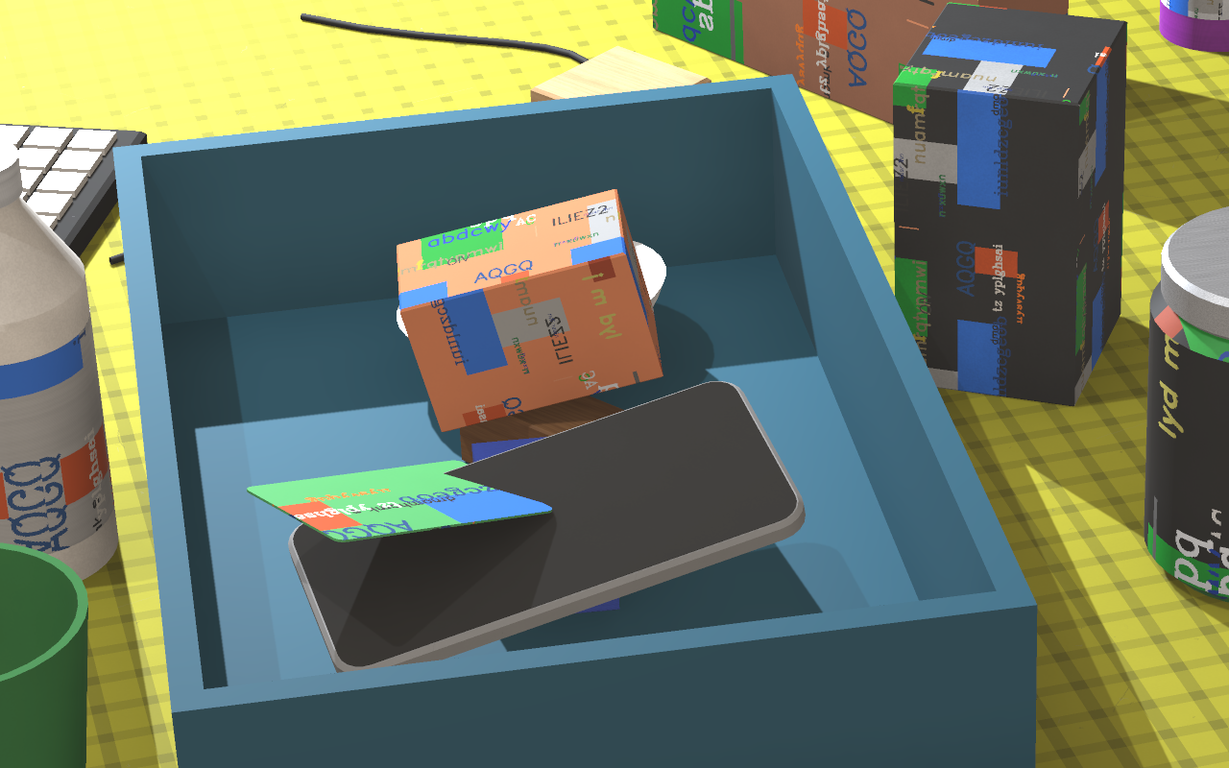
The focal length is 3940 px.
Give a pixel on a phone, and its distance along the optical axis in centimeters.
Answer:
[571,558], 126.2 centimeters

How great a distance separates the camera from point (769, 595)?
4.349 feet

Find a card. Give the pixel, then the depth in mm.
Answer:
(393,501), 1268 mm

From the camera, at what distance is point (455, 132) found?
148.8 cm

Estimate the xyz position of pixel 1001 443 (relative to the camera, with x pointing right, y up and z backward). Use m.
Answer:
(0.139, -0.021, -1.411)

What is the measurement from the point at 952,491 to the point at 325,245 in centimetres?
35.1

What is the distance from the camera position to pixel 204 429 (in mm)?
1438

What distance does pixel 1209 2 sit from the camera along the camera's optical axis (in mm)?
1672

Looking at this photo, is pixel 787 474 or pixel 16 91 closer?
pixel 787 474

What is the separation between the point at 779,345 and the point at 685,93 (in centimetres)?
10.5

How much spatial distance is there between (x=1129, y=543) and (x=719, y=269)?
0.804ft

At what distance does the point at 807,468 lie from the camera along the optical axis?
4.579ft

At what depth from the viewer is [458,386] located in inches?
53.82

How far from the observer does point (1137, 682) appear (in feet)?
4.190

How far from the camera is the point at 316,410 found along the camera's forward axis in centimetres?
144.7

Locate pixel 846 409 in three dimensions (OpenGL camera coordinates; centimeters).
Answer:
(8.3, -0.9, -141.7)

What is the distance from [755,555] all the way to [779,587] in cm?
2.2

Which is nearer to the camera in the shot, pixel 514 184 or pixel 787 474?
pixel 787 474

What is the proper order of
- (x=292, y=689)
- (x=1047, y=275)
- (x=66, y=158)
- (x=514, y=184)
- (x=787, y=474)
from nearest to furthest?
(x=292, y=689) → (x=787, y=474) → (x=1047, y=275) → (x=514, y=184) → (x=66, y=158)
